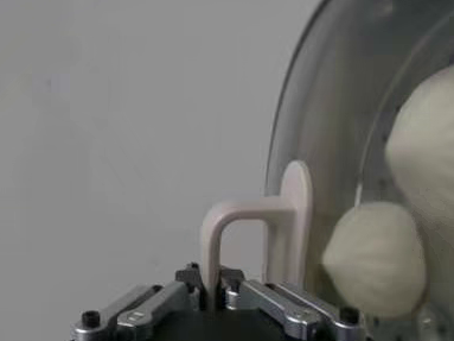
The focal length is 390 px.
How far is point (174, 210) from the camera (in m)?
0.50
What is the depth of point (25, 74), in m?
0.47
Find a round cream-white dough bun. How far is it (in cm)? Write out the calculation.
Pixel: (371, 260)
Edge pixels: (358, 206), (389, 316)
Span in the image = √((389 − 358)² + (316 − 206)²) = 114 px
Actual span ≈ 7.1 cm
Distance = focal length × actual span / span in the image = 390 × 7.1 / 114 = 24.3 cm
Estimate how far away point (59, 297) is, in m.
0.49
